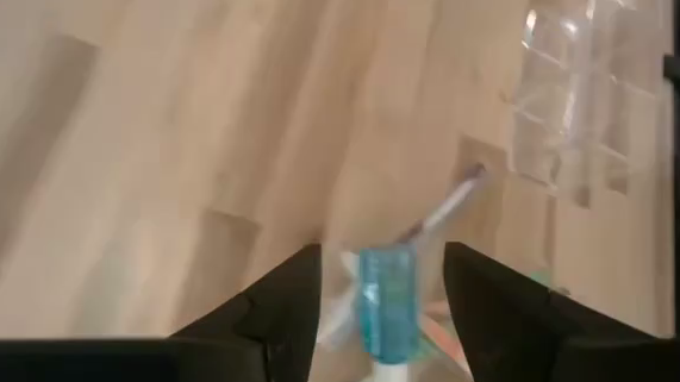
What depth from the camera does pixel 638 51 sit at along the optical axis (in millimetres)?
386

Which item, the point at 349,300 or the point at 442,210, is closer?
the point at 349,300

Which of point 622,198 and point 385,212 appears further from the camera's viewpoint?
point 622,198

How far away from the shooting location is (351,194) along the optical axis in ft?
0.916

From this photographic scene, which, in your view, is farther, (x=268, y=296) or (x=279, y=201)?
(x=279, y=201)

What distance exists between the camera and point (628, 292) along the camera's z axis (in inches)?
12.62

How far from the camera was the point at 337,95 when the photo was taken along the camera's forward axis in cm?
29.3

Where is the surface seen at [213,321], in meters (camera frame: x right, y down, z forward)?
(-0.020, 0.021, 0.063)

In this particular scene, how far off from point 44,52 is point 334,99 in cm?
18.9

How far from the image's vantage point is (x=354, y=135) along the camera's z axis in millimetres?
289

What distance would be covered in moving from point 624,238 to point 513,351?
13.49 inches

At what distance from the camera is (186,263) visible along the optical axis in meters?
0.244

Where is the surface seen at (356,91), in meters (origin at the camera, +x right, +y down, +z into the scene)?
(0.013, -0.077, 0.297)

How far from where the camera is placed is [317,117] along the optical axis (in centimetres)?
28.5

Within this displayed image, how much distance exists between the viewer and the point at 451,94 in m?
0.318

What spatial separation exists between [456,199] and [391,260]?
87 millimetres

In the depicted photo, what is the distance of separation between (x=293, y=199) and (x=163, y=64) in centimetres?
12.8

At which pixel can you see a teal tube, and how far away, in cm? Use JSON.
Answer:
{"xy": [386, 311], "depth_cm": 23.4}
